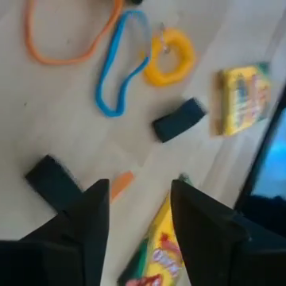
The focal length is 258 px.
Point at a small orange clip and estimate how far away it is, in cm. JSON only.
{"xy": [120, 182], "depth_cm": 19.9}
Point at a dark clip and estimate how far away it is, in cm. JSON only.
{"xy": [54, 179], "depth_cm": 14.7}
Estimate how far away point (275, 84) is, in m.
0.37
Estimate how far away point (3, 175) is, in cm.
14.2
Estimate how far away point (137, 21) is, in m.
0.19
